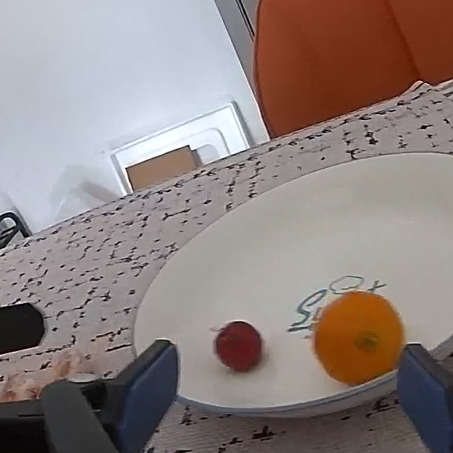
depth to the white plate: 31 cm.
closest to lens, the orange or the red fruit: The orange.
